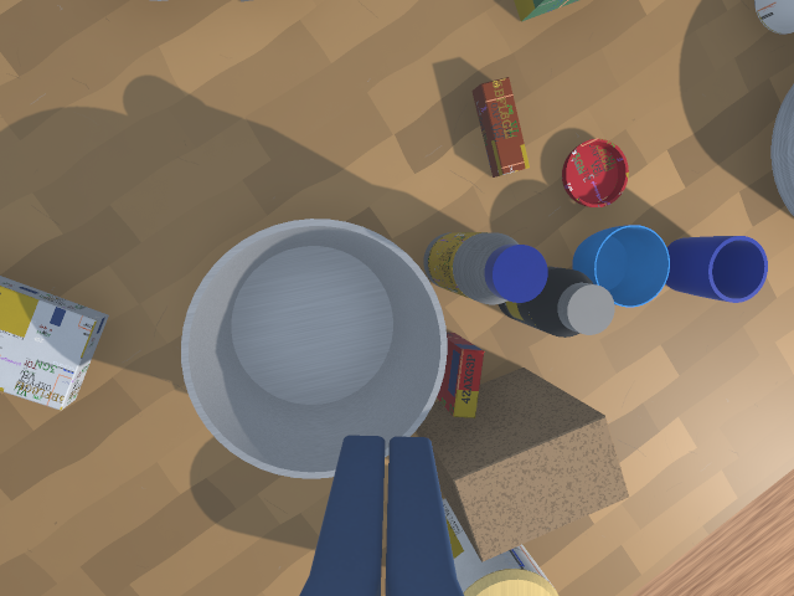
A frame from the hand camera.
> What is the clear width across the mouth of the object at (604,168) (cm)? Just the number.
4.6
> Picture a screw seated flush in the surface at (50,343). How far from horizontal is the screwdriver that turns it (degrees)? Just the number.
90
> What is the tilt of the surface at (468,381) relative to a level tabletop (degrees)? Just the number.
0
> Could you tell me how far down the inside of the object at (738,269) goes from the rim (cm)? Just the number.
5.2
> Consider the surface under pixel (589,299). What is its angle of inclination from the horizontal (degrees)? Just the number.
0
